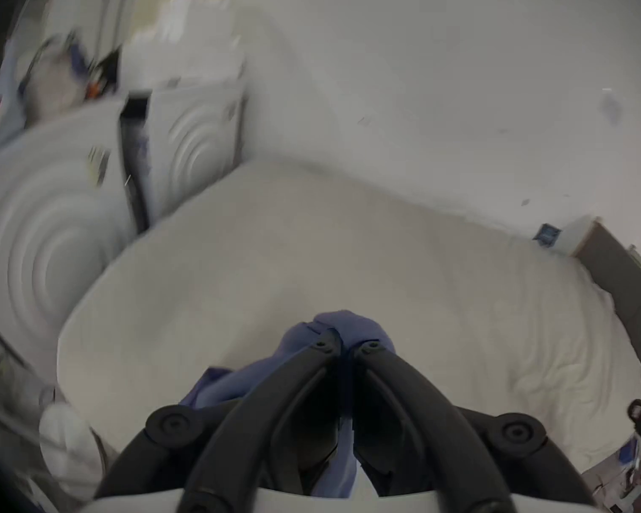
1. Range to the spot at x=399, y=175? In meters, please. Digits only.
1.087
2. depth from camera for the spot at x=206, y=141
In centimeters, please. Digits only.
82.7
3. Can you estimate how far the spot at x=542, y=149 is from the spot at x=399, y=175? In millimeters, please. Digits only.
804
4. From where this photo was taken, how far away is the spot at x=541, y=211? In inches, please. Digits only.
37.6
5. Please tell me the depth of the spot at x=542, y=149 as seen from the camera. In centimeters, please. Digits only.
76.8
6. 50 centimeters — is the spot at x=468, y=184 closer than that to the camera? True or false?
false
